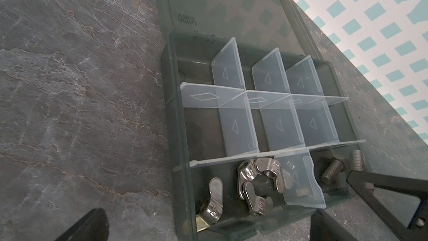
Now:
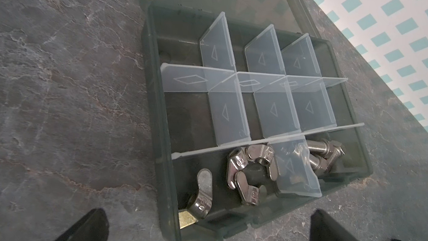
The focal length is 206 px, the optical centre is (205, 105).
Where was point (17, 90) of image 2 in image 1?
[57, 103]
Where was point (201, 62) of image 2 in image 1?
[212, 81]
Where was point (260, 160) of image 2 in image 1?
[267, 172]
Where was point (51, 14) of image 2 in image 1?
[86, 38]
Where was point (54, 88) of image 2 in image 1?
[86, 102]
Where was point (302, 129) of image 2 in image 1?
[306, 143]
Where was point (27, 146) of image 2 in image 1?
[63, 152]
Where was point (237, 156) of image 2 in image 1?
[246, 168]
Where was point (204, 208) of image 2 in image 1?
[216, 214]
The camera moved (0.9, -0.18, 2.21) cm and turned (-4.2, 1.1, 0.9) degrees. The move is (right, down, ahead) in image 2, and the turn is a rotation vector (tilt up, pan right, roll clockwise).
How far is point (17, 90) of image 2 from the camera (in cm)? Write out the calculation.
In image 1: (57, 103)
Lens distortion: small
With the camera's turn undone = (57, 103) rotated by (4.2, -1.1, -0.9) degrees = (50, 90)
Parallax in x = 50 - 17 = 33 px
Pixels from centre = 50 - 205 = -155 px
Depth = (focal length × move right - pixels from centre × move ahead) / parallax = (206 × 0.9 - (-155) × 2.21) / 33 = (185.4 - (-342.55)) / 33 = 527.95 / 33 = 16.0 cm
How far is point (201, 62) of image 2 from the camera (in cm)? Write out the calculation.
In image 1: (212, 81)
Lens distortion: small
With the camera's turn undone = (212, 81) rotated by (4.2, -1.1, -0.9) degrees = (208, 65)
Parallax in x = 208 - 201 = 7 px, too small to triangulate
Depth by eye ≈ 25.1 cm
